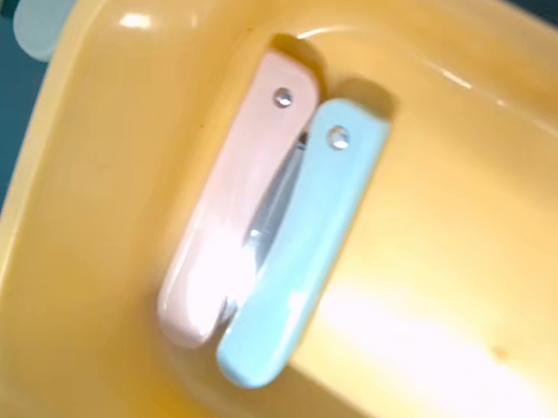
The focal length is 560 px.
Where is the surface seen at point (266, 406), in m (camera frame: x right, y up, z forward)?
(-0.002, -0.063, 0.199)

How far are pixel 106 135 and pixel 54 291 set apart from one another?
1.83 inches

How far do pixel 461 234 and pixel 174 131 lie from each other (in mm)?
90

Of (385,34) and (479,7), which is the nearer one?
(479,7)

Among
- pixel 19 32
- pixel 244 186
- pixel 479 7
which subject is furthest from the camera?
pixel 19 32

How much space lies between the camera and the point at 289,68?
0.543ft

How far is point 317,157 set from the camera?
0.552 feet

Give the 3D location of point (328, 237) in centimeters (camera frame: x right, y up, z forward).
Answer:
(1.7, -0.8, 17.3)

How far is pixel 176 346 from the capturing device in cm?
20.2

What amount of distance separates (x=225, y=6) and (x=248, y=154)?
44mm

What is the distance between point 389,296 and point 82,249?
3.61 inches

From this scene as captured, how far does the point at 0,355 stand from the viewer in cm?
15.7

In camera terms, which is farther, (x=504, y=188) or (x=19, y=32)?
(x=19, y=32)

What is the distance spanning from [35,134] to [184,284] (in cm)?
7.7

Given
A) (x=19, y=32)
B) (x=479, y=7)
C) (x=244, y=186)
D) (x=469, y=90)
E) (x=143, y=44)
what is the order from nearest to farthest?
1. (x=479, y=7)
2. (x=143, y=44)
3. (x=469, y=90)
4. (x=244, y=186)
5. (x=19, y=32)

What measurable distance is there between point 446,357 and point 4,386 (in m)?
0.125

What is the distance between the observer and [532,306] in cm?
16.1

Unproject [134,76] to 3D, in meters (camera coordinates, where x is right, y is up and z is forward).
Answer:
(-0.033, 0.030, 0.139)

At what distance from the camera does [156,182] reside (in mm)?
174

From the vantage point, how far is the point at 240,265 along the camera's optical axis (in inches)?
7.28

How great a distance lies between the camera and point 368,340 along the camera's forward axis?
0.184m

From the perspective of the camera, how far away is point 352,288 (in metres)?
0.182
